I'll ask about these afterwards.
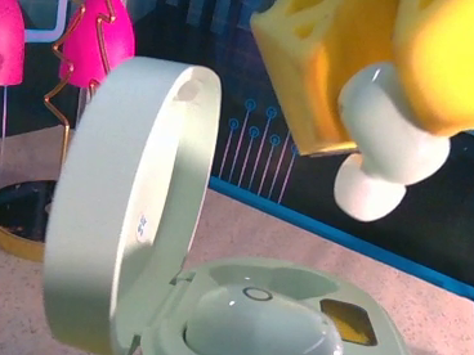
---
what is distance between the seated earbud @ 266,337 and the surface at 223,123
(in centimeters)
76.2 centimeters
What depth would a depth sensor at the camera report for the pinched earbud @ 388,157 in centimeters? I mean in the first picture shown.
7.8 centimeters
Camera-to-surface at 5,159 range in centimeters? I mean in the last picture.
69.9 centimeters
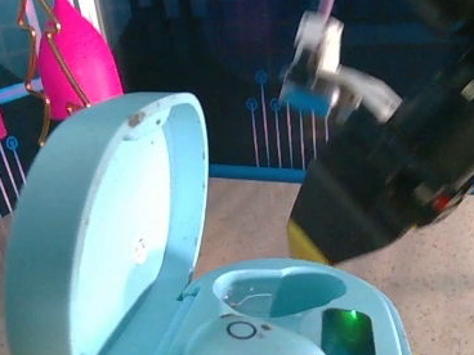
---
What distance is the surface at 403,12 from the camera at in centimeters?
59.7 centimeters
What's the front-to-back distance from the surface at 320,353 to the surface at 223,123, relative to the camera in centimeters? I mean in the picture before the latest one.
75.5 centimeters
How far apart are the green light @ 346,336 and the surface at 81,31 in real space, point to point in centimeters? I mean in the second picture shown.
51.3 centimeters
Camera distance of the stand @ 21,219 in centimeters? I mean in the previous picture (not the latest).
53.5 centimeters
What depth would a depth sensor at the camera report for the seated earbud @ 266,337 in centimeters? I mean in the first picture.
6.0 centimeters
